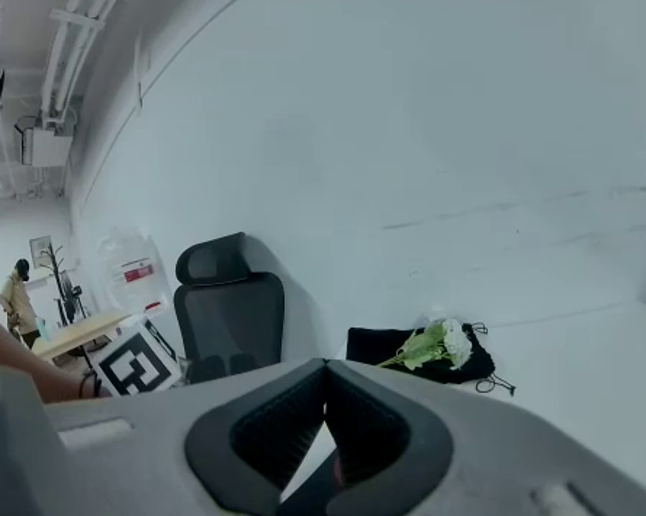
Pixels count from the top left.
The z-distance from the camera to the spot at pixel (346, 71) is 494 millimeters.
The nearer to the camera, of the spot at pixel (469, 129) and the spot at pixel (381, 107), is the spot at pixel (469, 129).
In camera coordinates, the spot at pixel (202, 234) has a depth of 897 millimeters.
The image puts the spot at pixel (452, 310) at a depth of 523 millimeters.
